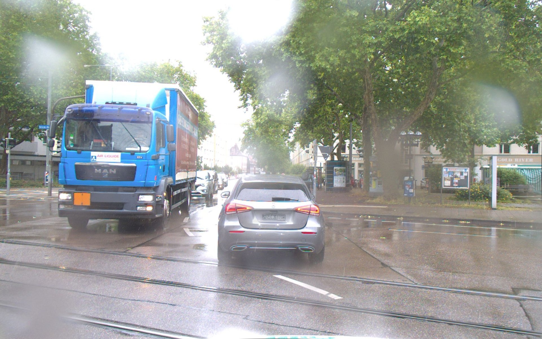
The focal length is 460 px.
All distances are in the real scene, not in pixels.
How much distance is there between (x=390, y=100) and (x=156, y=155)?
25.5 m

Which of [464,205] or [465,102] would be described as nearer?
[464,205]

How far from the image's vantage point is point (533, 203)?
82.9ft

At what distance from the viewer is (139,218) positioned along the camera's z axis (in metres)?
10.7

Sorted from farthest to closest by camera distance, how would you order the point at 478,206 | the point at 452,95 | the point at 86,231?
the point at 452,95
the point at 478,206
the point at 86,231

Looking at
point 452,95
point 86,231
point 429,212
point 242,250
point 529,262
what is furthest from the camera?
point 452,95

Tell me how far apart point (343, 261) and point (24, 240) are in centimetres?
664

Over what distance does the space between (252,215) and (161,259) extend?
1.89 metres

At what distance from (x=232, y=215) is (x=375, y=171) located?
25.8 metres

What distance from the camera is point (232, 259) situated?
22.8 feet

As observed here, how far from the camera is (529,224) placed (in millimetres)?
16942

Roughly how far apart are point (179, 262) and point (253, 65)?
1798 centimetres

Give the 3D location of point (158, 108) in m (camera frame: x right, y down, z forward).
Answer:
(-3.14, -1.50, 12.27)

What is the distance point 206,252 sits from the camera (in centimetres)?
671

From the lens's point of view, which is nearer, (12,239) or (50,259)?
(50,259)

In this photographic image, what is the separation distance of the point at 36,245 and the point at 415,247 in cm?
775

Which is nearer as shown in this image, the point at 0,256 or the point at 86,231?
the point at 0,256

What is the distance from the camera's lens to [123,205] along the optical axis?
425 inches

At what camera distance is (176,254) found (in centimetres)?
799

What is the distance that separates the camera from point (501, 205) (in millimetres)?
24023

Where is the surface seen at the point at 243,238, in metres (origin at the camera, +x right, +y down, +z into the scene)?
(-0.48, 1.02, 6.84)

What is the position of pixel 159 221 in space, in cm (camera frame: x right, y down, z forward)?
(-277, 124, 1085)

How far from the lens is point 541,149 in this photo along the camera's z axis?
67483 mm
